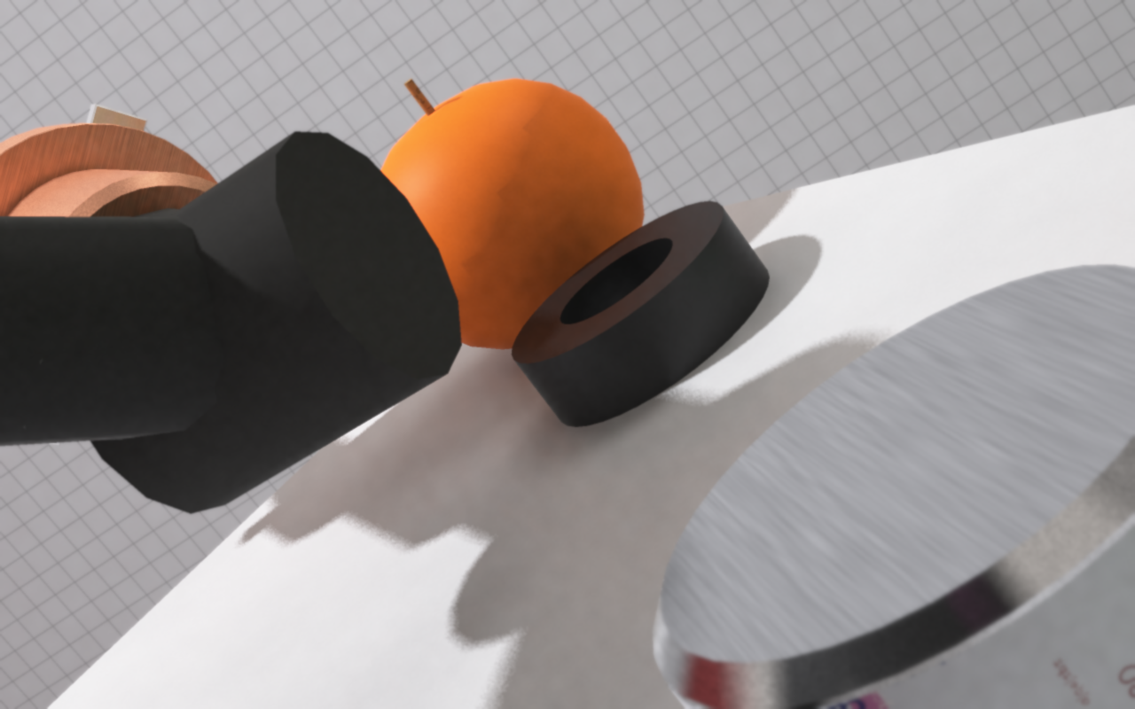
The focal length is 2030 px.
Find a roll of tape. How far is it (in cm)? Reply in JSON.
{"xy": [646, 321], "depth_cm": 44.4}
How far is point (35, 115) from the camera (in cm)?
271.0
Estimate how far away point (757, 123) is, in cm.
265.3
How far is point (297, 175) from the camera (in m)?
0.39
